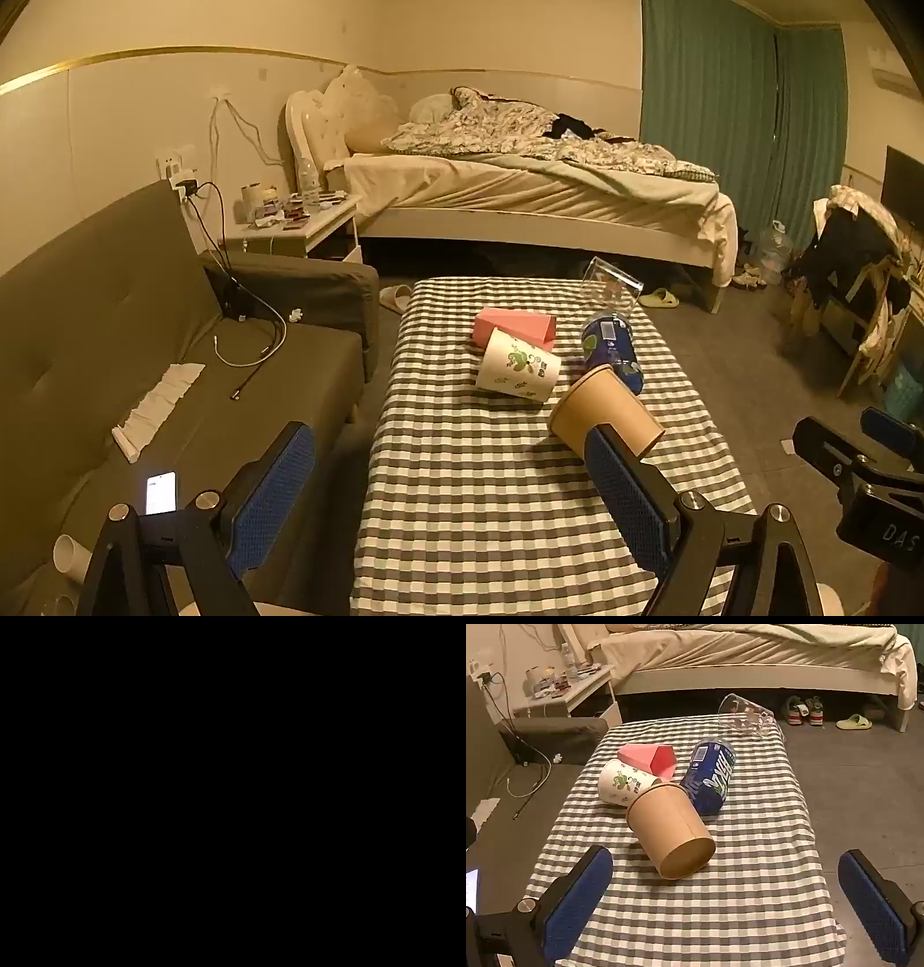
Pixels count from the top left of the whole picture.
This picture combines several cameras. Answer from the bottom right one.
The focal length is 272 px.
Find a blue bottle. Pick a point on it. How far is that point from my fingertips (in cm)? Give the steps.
Where the fingertips would meet: pixel (728, 845), depth: about 12.9 cm
Blue bottle: pixel (710, 775), depth: about 36.4 cm
Ahead = object depth - fingertip depth = 36.4 - 12.9 = 23.5 cm
Right of the fingertips: about -2.3 cm
Down from the fingertips: about -3.1 cm
Distance = sqrt(ahead^2 + right^2 + down^2) = sqrt(23.5^2 + (-2.3)^2 + (-3.1)^2) = 23.8 cm
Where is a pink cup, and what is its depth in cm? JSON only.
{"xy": [652, 759], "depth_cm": 40.9}
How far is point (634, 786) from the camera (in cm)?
36.8
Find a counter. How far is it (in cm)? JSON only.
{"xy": [709, 924], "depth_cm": 25.9}
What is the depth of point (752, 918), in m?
0.26
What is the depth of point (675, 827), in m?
0.28
